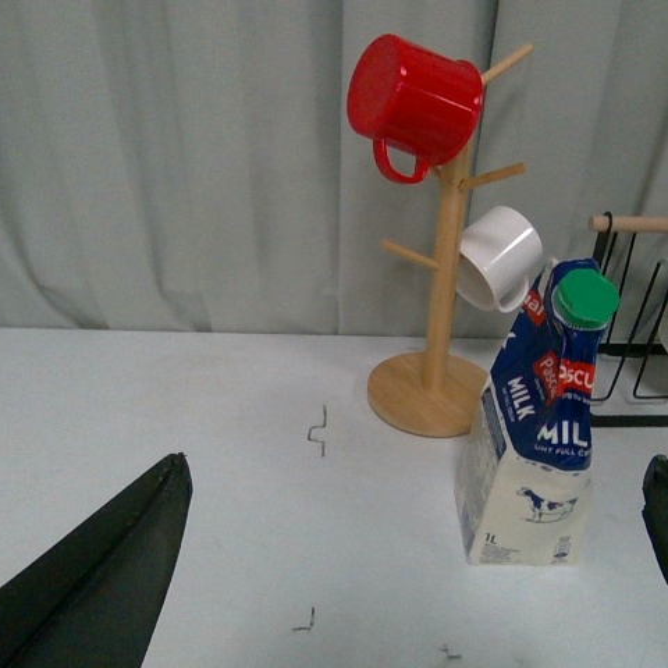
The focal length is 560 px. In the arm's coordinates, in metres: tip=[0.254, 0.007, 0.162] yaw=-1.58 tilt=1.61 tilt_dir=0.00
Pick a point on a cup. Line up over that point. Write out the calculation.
Cup: pixel (414, 98)
Where the gripper would land: below the image
Gap right in the image ≈ 0.025 m
Gap up in the image ≈ 0.300 m
Image right, in the arm's axes = (cos(yaw), sin(yaw)) = (cos(-1.58), sin(-1.58)) = (-0.009, -1.000)
Image up, in the arm's axes = (-sin(yaw), cos(yaw)) = (1.000, -0.009)
Move = gap right × image right + gap up × image up = 0.025 × (-0.009, -1.000) + 0.300 × (1.000, -0.009) = (0.300, -0.028) m
Target = tip + move = (0.254, 0.007) + (0.300, -0.028) = (0.554, -0.021) m
Length of the move = √(0.300² + (-0.028)²) = 0.301 m
Lined up before the move (within 0.02 m)? 0.301 ≥ 0.02, so no
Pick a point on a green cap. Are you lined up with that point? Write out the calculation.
Green cap: pixel (586, 298)
Where the gripper would land: below the image
Gap right in the image ≈ 0.110 m
Gap up in the image ≈ 0.181 m
Image right, in the arm's axes = (cos(yaw), sin(yaw)) = (cos(-1.58), sin(-1.58)) = (-0.009, -1.000)
Image up, in the arm's axes = (-sin(yaw), cos(yaw)) = (1.000, -0.009)
Move = gap right × image right + gap up × image up = 0.110 × (-0.009, -1.000) + 0.181 × (1.000, -0.009) = (0.180, -0.112) m
Target = tip + move = (0.254, 0.007) + (0.180, -0.112) = (0.434, -0.105) m
Length of the move = √(0.180² + (-0.112)²) = 0.212 m
Lined up (within 0.02 m)? 0.212 ≥ 0.02, so no
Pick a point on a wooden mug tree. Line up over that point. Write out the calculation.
Wooden mug tree: pixel (426, 393)
Where the gripper would land: below the image
Gap right in the image ≈ 0.065 m
Gap up in the image ≈ 0.362 m
Image right, in the arm's axes = (cos(yaw), sin(yaw)) = (cos(-1.58), sin(-1.58)) = (-0.009, -1.000)
Image up, in the arm's axes = (-sin(yaw), cos(yaw)) = (1.000, -0.009)
Move = gap right × image right + gap up × image up = 0.065 × (-0.009, -1.000) + 0.362 × (1.000, -0.009) = (0.361, -0.068) m
Target = tip + move = (0.254, 0.007) + (0.361, -0.068) = (0.615, -0.061) m
Length of the move = √(0.361² + (-0.068)²) = 0.367 m
Lined up before the move (within 0.02 m)? 0.367 ≥ 0.02, so no
